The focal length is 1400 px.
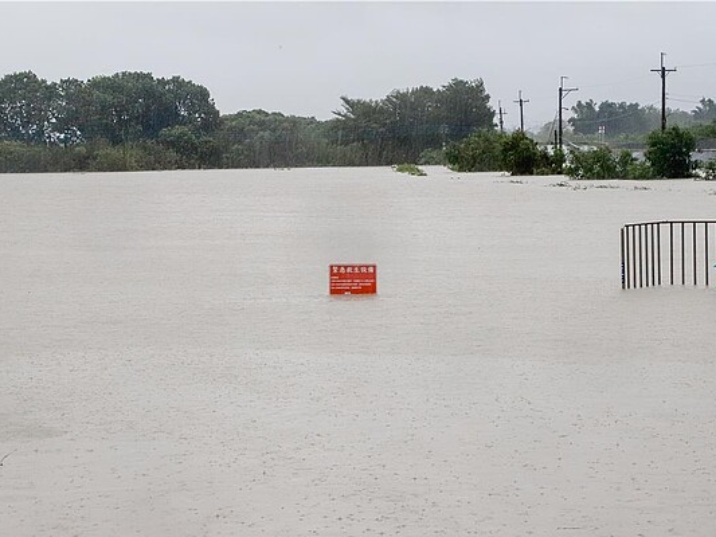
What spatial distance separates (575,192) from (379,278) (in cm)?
3526

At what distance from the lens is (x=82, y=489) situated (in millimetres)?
7465

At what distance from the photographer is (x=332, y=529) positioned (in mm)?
6633

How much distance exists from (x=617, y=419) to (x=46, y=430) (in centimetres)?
369

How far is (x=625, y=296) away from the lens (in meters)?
16.1

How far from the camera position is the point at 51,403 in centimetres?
1005

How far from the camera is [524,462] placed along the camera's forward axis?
7920mm

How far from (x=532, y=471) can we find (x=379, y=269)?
13.4 m

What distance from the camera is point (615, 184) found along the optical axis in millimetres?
61965

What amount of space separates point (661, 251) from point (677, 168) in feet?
159

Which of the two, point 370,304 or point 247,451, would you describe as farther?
point 370,304

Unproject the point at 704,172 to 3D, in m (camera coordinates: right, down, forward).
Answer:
(17.14, -4.75, 69.48)

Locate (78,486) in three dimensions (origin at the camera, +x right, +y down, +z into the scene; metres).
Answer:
(-1.50, 1.17, 7.53)

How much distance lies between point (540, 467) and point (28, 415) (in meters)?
3.76

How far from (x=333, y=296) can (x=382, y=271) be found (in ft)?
12.4

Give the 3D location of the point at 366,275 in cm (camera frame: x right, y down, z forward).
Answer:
(10, 9, 1703)

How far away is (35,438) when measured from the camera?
8855mm

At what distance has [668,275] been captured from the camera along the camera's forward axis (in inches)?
730

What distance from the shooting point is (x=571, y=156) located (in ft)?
247
